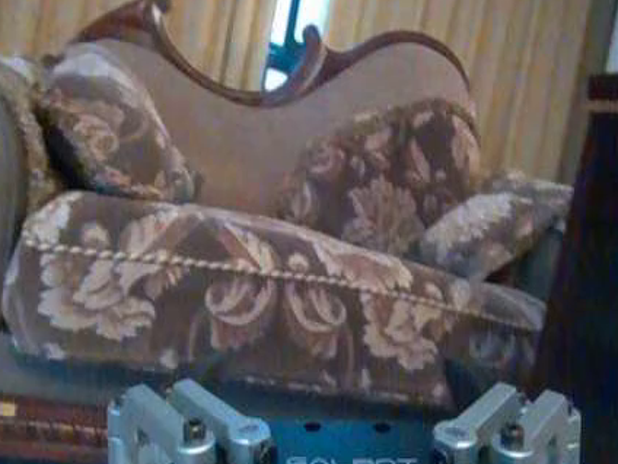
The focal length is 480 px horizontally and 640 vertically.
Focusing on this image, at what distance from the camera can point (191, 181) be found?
1.493 meters

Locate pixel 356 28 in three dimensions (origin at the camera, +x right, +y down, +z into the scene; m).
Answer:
(0.252, -0.819, 2.504)

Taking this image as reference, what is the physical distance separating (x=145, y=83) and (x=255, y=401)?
1057 millimetres

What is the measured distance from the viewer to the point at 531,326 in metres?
1.159

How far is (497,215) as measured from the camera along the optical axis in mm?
1463

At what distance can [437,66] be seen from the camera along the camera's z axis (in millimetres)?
2049

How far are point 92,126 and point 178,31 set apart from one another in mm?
1477

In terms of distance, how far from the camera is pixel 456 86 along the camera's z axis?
207.8 centimetres

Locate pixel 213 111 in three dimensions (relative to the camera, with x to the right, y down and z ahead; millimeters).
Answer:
(-355, -337, 1750)

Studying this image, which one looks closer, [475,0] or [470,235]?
[470,235]

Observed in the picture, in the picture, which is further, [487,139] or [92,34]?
[487,139]

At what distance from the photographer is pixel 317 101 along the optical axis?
1.906 metres

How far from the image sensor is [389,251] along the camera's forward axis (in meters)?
1.661

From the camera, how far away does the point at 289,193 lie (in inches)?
63.53

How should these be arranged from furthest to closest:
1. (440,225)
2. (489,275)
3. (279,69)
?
(279,69) → (440,225) → (489,275)

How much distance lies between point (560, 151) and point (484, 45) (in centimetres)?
80.4

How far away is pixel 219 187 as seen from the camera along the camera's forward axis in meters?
1.664

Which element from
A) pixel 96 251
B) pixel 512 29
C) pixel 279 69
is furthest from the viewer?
pixel 512 29

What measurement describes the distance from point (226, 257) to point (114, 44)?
104.9 centimetres

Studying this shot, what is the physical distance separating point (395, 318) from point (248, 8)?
5.556ft

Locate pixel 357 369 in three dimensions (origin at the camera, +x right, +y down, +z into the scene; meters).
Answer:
(0.100, 0.211, 0.984)

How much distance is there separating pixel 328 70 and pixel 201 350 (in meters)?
1.291

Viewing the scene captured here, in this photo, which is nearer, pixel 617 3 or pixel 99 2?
pixel 99 2
